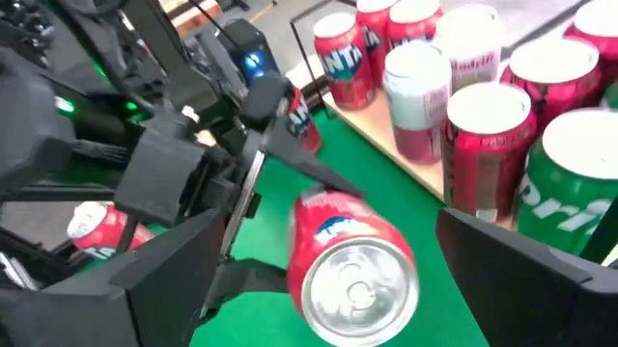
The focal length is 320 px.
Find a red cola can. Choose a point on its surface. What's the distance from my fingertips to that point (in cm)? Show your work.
Where the fingertips would meet: at (337, 224), depth ≈ 10.9 cm
Red cola can: at (352, 278), depth ≈ 14.1 cm
Ahead = object depth - fingertip depth = 14.1 - 10.9 = 3.2 cm
Right of the fingertips ≈ 1.0 cm
Down from the fingertips ≈ 3.0 cm
Total distance = √(ahead² + right² + down²) = √(3.2² + 1.0² + 3.0²) = 4.5 cm
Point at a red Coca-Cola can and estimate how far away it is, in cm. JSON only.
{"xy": [552, 68], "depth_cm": 23.0}
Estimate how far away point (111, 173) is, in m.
0.205
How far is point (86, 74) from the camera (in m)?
0.233
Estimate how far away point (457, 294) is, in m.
0.306
